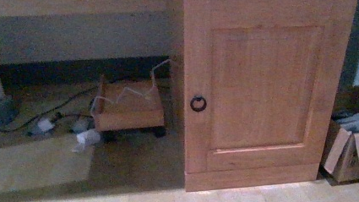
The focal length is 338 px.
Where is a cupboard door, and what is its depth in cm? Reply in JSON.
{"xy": [262, 81], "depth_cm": 86.4}
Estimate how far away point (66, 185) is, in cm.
104.2
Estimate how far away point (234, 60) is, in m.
0.830
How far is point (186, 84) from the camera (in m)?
0.847
